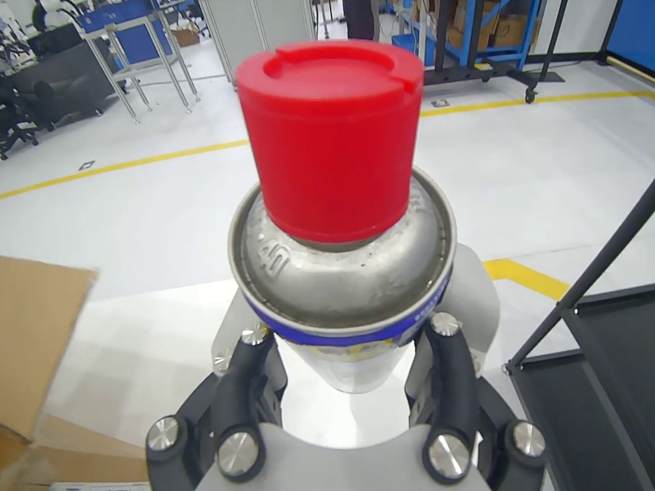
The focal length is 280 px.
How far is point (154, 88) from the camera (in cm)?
333.3
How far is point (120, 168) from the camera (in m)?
2.066
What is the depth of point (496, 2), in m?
2.021
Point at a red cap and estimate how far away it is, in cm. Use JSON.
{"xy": [330, 112], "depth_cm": 4.2}
